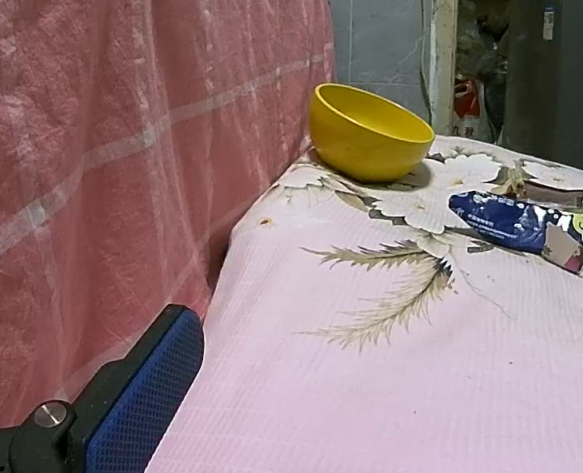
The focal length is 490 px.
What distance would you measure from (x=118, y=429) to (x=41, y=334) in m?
0.133

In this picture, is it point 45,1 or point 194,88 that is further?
point 194,88

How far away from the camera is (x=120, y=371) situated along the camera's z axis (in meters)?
0.094

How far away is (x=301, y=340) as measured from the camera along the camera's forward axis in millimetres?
280

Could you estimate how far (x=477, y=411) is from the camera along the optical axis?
21.4 centimetres

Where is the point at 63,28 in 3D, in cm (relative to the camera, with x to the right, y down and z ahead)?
(-10.4, -8.4, 18.4)

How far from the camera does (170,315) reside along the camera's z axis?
4.45 inches

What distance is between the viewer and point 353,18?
862mm

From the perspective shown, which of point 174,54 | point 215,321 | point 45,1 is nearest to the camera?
point 45,1

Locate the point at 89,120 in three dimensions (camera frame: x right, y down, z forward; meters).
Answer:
(-0.101, -0.052, 0.222)

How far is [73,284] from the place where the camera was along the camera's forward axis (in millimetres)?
225

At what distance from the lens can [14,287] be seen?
17.2cm

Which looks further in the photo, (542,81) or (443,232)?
(542,81)

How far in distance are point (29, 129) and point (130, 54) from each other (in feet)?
0.290

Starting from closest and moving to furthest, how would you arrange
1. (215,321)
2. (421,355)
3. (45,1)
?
(45,1), (421,355), (215,321)

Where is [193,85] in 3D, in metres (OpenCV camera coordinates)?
(-0.070, -0.101, 0.325)

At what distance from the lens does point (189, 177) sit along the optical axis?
1.138 ft

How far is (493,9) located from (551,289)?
1648 millimetres

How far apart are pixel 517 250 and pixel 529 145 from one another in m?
1.197

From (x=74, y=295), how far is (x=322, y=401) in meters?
0.132

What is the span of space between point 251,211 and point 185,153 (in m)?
0.102

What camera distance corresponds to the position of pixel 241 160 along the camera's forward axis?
1.411 ft

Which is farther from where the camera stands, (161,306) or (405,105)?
(405,105)
